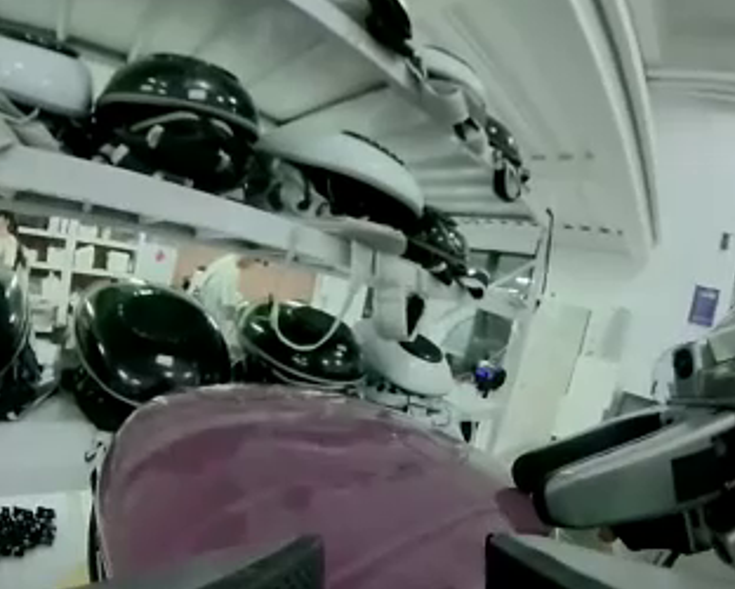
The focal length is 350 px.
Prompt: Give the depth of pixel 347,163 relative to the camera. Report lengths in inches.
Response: 26.5

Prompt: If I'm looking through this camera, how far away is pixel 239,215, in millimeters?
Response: 563

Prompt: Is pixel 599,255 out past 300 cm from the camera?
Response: yes

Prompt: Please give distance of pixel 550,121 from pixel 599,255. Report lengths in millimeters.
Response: 2387

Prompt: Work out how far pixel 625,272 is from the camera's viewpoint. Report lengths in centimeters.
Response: 366.8

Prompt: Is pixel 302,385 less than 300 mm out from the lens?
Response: no

